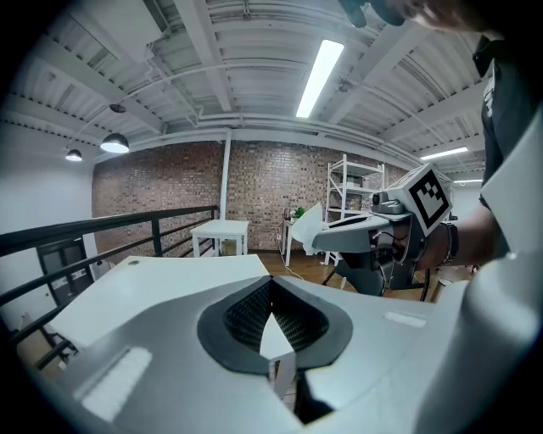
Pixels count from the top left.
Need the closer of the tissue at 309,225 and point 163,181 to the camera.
Looks like the tissue at 309,225.
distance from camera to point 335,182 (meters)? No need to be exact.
Roughly 2.56 m.
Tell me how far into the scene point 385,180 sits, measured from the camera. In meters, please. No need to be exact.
Maybe 2.66 m.
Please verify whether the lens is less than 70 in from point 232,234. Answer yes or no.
Yes
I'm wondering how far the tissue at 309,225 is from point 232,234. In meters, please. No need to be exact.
My estimate is 1.25 m.
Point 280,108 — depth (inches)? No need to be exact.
That's 80 in.
